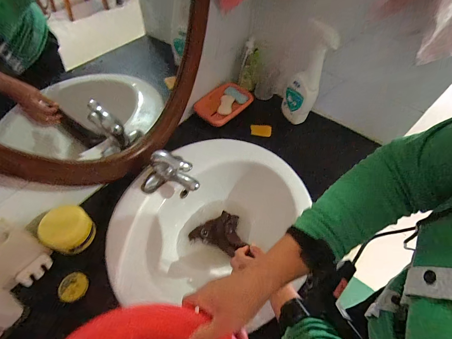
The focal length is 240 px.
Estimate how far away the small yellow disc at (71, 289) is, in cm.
46.6
